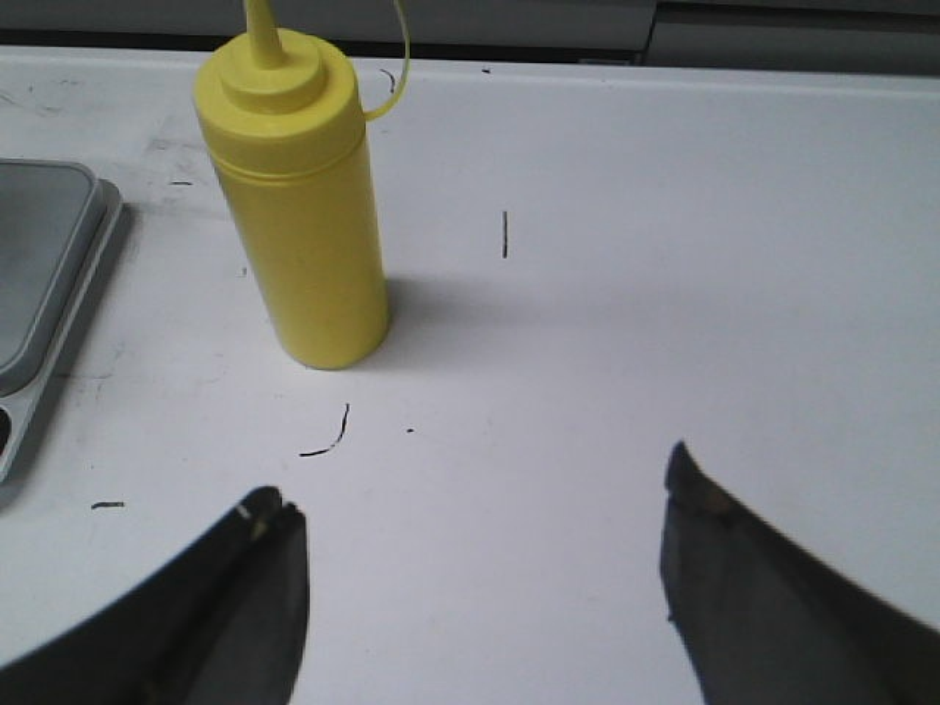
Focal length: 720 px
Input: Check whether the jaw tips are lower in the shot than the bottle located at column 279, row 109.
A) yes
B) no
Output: A
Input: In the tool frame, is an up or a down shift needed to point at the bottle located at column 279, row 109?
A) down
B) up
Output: B
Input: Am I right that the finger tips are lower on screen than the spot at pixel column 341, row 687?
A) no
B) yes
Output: A
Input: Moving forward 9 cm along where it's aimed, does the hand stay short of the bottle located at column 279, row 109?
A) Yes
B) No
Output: A
